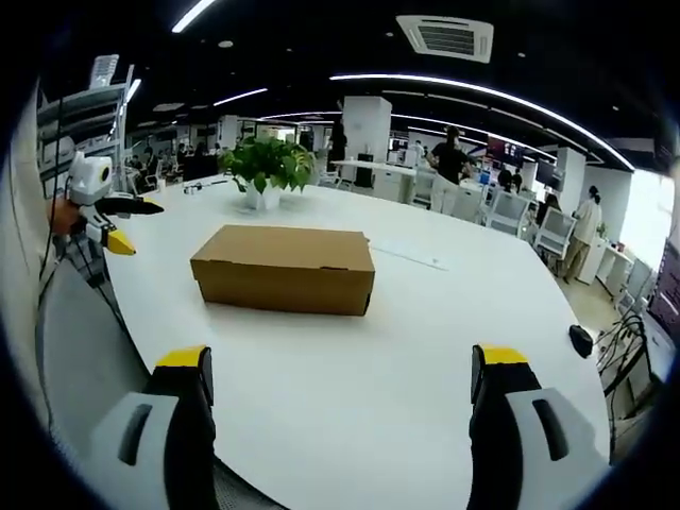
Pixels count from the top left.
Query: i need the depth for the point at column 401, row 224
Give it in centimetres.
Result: Approx. 81.2 centimeters
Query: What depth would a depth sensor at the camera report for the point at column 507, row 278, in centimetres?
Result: Approx. 50.8 centimeters
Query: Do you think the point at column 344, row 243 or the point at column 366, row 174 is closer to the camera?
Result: The point at column 344, row 243
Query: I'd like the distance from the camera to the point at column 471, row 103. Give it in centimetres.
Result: Approx. 349.1 centimeters
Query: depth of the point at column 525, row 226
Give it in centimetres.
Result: Approx. 205.5 centimeters
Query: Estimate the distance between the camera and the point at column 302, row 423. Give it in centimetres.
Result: Approx. 19.0 centimeters
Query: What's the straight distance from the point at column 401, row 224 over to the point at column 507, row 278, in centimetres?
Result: Approx. 43.2 centimeters
